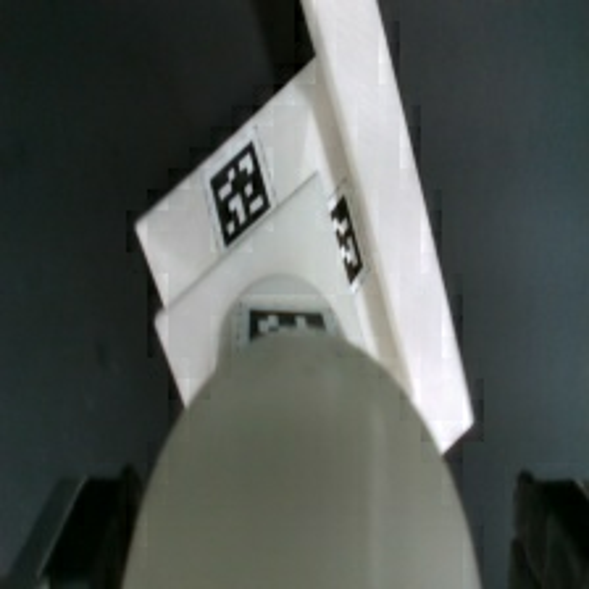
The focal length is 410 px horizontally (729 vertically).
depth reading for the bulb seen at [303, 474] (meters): 0.068
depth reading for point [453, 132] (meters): 0.189
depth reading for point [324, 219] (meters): 0.126
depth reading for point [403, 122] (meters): 0.156
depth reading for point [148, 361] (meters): 0.193
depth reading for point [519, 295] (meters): 0.204
